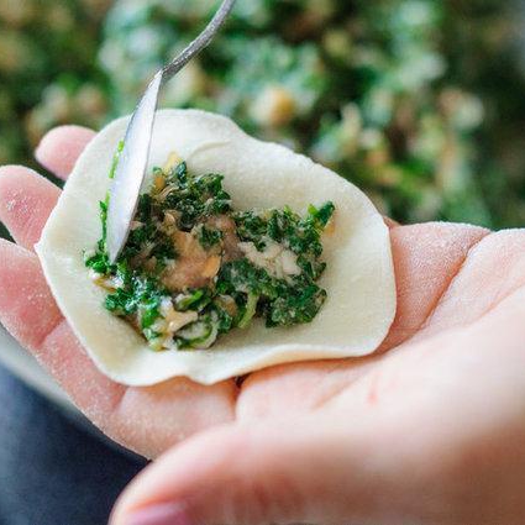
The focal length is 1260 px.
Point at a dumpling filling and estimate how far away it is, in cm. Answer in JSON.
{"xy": [211, 262], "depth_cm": 31.5}
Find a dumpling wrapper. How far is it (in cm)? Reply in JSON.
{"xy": [248, 189], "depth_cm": 33.9}
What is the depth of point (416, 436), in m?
0.263
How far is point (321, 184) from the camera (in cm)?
33.8
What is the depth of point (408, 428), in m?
0.262
